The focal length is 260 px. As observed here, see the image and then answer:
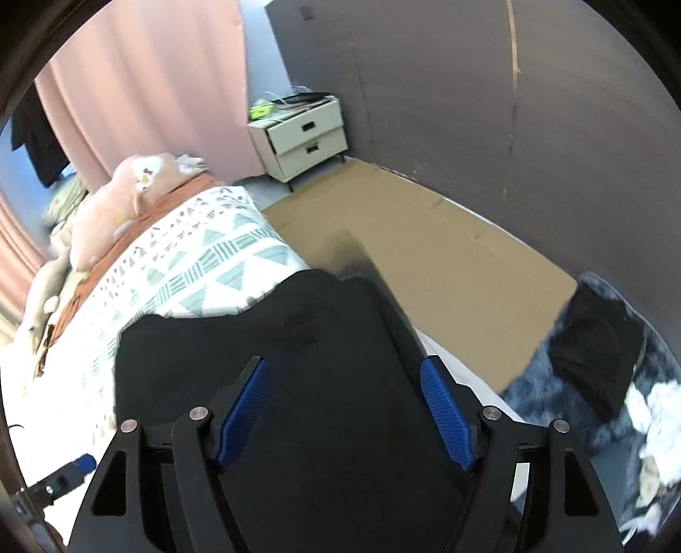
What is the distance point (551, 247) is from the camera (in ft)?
2.193

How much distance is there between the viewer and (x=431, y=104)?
71.3cm

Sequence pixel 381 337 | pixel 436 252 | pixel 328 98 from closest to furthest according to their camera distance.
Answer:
pixel 381 337
pixel 436 252
pixel 328 98

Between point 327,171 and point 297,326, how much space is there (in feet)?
4.220

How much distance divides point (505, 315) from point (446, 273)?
233 millimetres

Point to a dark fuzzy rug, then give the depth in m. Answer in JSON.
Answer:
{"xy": [533, 393], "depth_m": 0.497}

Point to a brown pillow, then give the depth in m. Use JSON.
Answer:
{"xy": [141, 187], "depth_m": 0.654}

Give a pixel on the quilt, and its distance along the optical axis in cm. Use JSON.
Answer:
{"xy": [204, 264], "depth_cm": 43.7}

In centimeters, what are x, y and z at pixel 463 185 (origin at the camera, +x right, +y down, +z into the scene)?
(45.3, -39.8, 86.3)

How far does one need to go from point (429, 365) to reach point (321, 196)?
3.892 ft

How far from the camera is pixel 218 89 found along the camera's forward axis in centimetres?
94.7

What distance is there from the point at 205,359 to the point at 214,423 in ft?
0.494

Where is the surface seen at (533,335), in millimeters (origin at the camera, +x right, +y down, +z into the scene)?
(544, 130, 601)

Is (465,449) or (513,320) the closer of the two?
(465,449)

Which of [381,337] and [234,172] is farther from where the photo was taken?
[234,172]

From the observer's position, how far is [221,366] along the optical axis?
0.619 feet

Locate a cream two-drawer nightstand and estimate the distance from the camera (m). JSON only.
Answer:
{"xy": [307, 136], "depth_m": 1.088}

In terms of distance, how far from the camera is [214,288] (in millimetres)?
398

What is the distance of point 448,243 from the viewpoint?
858 millimetres

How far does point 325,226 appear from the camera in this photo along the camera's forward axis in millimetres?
1045

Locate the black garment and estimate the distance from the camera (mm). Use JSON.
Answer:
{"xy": [256, 340], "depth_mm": 205}

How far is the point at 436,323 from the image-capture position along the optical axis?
2.333ft
